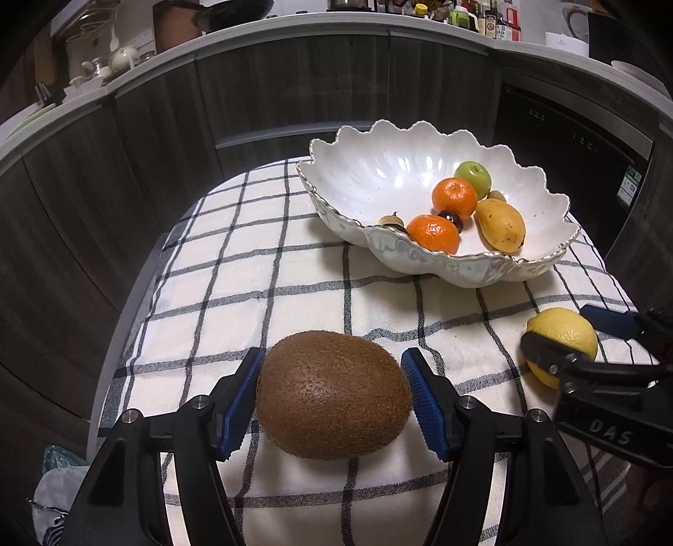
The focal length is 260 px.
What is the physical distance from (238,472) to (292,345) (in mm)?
99

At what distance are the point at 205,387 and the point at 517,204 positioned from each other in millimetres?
363

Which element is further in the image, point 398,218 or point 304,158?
point 304,158

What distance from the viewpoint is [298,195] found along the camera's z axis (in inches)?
12.01

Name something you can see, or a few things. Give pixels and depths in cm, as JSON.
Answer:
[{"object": "kiwi", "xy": [335, 395], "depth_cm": 7.8}]

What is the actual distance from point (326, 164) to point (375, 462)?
27.0 cm

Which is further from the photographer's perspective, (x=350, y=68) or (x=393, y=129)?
(x=350, y=68)

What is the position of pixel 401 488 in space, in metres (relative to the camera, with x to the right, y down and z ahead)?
(0.037, 0.112, 0.107)

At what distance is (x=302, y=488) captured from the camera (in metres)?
0.110

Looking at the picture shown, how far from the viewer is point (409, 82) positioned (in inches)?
23.76

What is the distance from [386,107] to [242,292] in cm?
78.8

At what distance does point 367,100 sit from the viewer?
0.659 m

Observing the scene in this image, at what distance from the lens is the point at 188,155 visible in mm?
726

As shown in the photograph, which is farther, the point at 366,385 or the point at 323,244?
the point at 323,244

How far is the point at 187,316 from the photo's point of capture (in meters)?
0.191

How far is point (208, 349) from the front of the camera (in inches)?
6.71

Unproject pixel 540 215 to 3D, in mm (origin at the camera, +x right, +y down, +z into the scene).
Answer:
(231, -79, 213)

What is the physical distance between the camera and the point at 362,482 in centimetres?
11.1
